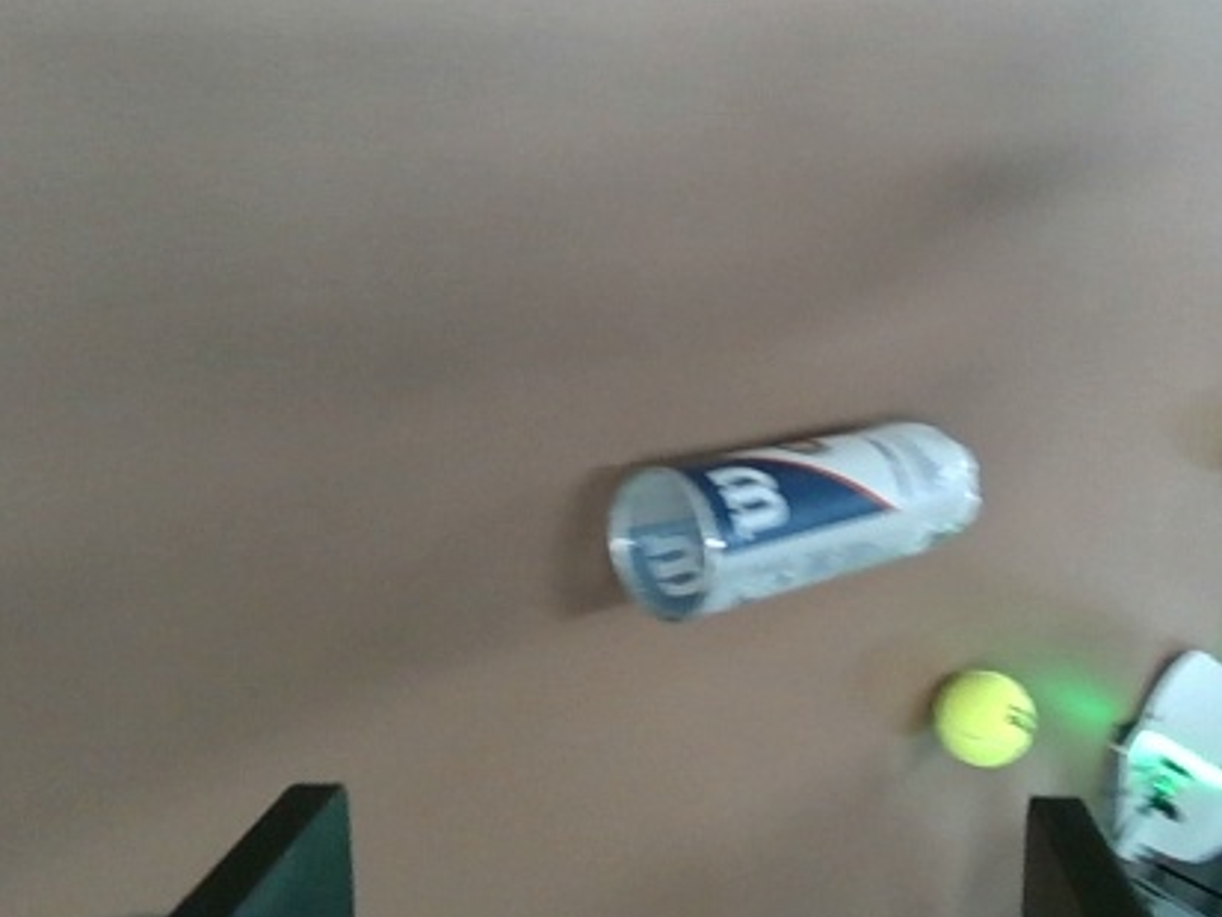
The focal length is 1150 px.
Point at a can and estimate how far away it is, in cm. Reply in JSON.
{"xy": [747, 525], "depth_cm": 55.7}
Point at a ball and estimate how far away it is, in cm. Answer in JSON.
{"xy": [983, 711], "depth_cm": 80.0}
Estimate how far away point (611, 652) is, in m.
0.60
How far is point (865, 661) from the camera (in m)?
0.76
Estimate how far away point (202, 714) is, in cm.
45.4
